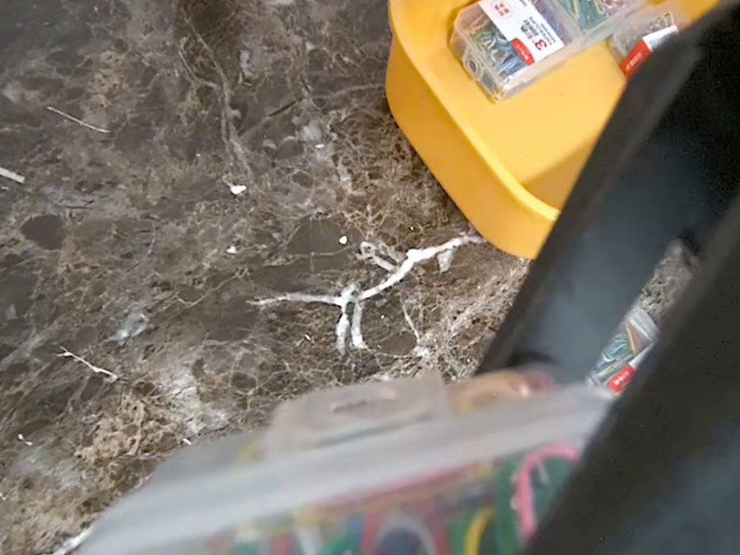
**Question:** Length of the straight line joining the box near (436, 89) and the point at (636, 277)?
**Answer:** 24.6 centimetres

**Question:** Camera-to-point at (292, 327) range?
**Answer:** 31.4 centimetres

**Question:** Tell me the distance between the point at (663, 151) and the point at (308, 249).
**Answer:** 26.4 centimetres

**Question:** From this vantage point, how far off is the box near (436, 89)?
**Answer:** 30.8 centimetres

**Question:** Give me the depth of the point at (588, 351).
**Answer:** 7.6 centimetres

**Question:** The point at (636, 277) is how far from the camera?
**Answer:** 7.6 centimetres

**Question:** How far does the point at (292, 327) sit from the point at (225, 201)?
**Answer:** 6.9 centimetres

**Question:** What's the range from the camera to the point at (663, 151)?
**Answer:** 7.4 centimetres

